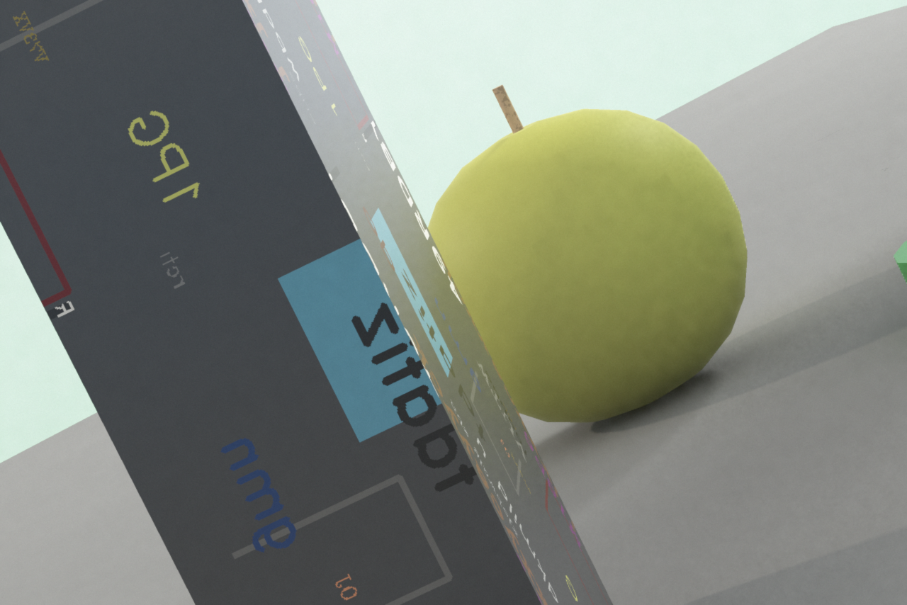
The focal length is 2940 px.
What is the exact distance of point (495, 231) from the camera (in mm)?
590

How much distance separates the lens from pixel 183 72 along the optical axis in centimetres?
35.2

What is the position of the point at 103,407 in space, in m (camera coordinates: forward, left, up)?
(0.358, 0.043, -0.013)

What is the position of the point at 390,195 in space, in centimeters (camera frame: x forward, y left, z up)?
(41.0, 0.9, 1.5)

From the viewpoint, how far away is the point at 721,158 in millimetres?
990

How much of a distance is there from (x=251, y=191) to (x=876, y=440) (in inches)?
6.55

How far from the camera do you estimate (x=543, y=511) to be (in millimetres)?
412

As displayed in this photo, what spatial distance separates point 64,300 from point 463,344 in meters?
0.074

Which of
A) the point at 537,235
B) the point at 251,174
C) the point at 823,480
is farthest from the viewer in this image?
the point at 537,235

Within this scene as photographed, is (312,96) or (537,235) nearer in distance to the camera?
(312,96)

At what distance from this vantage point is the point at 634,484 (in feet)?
1.786

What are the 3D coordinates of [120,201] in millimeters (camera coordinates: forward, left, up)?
(354, 40, 12)

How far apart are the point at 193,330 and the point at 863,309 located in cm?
27.3

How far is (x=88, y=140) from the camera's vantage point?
353 millimetres

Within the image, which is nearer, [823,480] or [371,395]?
[371,395]

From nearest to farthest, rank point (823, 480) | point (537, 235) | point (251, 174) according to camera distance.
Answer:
point (251, 174), point (823, 480), point (537, 235)

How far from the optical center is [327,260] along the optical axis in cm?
35.4

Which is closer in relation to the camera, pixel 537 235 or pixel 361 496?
pixel 361 496

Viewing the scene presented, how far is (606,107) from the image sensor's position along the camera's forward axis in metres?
3.438

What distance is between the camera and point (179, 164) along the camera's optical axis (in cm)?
35.3

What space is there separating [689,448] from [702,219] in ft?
0.201

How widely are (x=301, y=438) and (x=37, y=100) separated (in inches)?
2.04

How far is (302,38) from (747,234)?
1.335 feet
